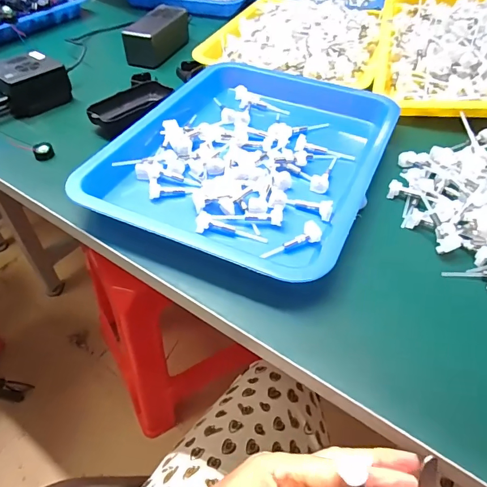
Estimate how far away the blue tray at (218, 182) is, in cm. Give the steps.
Opposite edges: (74, 169), (334, 266)
True size: about 30.7 cm
Size in pixels = sqrt((334 - 74)^2 + (266 - 169)^2) = 278 px
Focal length: about 400 px
Distance from the camera = focal length * true size / size in pixels = 400 * 30.7 / 278 = 44.2 cm
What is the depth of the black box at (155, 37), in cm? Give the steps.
Opposite edges: (126, 58), (188, 16)
True size: about 11.8 cm
Size in pixels = sqrt((188 - 126)^2 + (58 - 16)^2) = 75 px
Distance from the camera = focal length * true size / size in pixels = 400 * 11.8 / 75 = 62.9 cm
